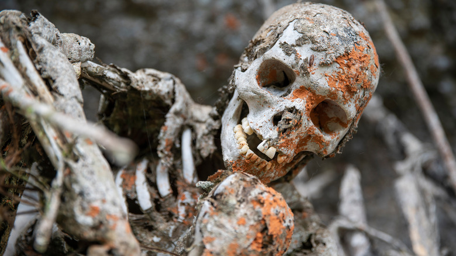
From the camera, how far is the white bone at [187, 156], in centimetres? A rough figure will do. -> Somewhere near 57cm.
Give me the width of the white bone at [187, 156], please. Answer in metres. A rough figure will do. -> Best guess: 0.01m.
